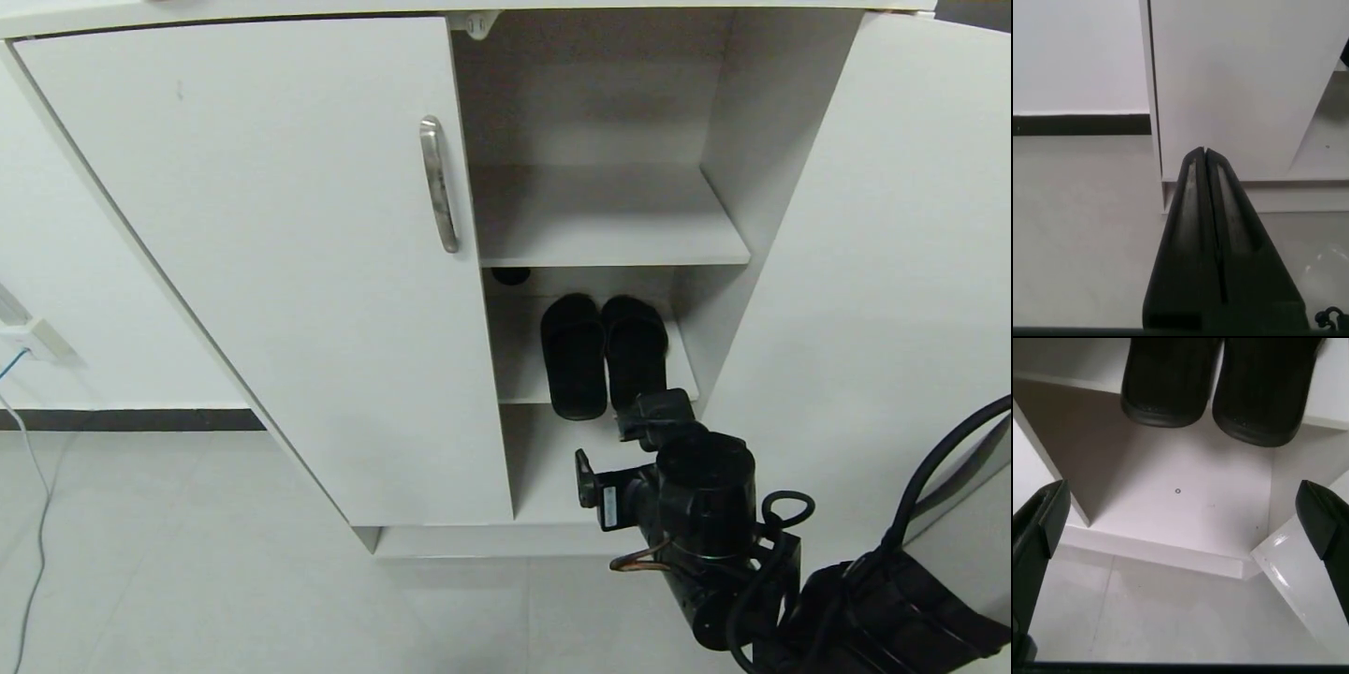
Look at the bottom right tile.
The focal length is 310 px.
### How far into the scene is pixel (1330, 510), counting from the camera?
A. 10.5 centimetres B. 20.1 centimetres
A. 10.5 centimetres

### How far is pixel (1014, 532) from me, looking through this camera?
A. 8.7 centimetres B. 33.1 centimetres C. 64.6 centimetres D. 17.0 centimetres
A. 8.7 centimetres

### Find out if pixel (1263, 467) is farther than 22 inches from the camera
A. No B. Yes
A. No

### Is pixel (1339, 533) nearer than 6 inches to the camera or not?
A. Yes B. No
A. Yes

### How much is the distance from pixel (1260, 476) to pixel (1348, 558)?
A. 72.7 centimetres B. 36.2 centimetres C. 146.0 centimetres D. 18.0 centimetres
B. 36.2 centimetres

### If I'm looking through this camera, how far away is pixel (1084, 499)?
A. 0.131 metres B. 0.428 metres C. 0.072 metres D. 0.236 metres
B. 0.428 metres

